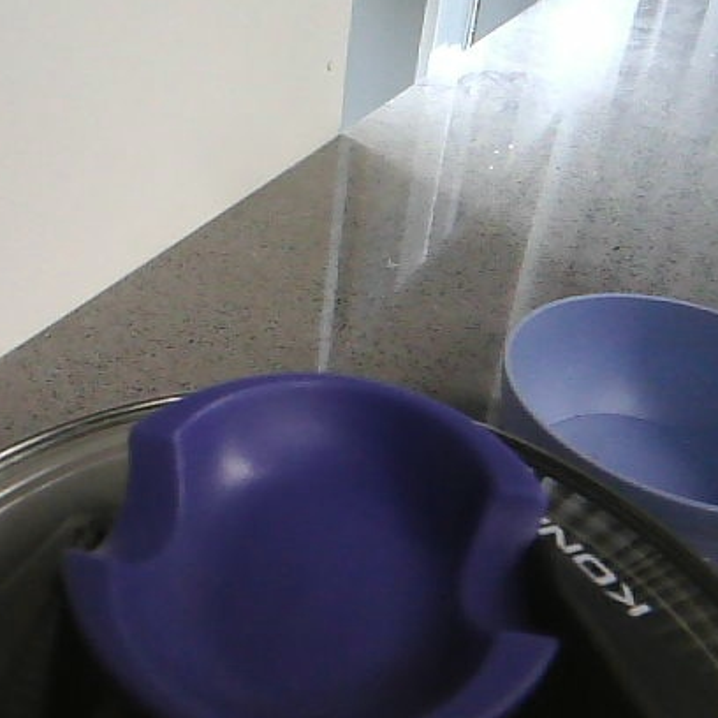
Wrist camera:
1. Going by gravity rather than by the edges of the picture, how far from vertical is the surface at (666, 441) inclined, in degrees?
89 degrees.
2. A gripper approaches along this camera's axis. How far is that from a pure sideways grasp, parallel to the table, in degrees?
35 degrees.
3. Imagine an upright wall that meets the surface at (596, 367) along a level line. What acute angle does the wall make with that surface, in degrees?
27 degrees.
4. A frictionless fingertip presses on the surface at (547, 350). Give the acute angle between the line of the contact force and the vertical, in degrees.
68 degrees.
